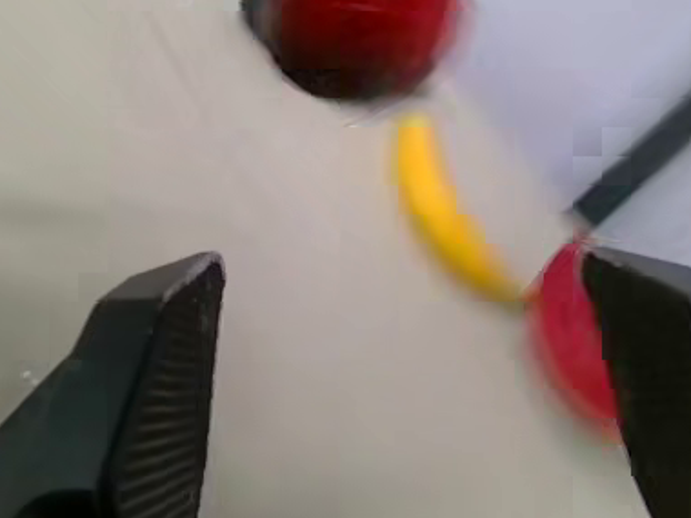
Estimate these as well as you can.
Prompt: distance from camera to pixel [219, 108]?
[A] 0.43 m
[B] 0.72 m
Response: [A]

Prompt: What's the camera depth reading for pixel [200, 428]?
[A] 0.09 m
[B] 0.05 m
Response: [A]

Prompt: Which has more distance from the camera: pixel [451, 237] or pixel [630, 297]?
[A] pixel [630, 297]
[B] pixel [451, 237]
Response: [B]

Prompt: Tell me how far into the scene pixel [424, 177] sits, measured from the camera.
[A] 0.51 m
[B] 0.91 m
Response: [A]

Prompt: How far is pixel [504, 329] from where the picture was taken?
[A] 0.87 m
[B] 0.47 m
[C] 0.14 m
[D] 0.26 m
Response: [B]

Prompt: How far off is pixel [128, 413] from whoever took this picture?
[A] 0.06 m
[B] 0.09 m
Response: [A]

Prompt: If you stretched a string from pixel [424, 177] straight to pixel [504, 329], how long would it be?
[A] 0.26 m
[B] 0.12 m
[C] 0.55 m
Response: [B]

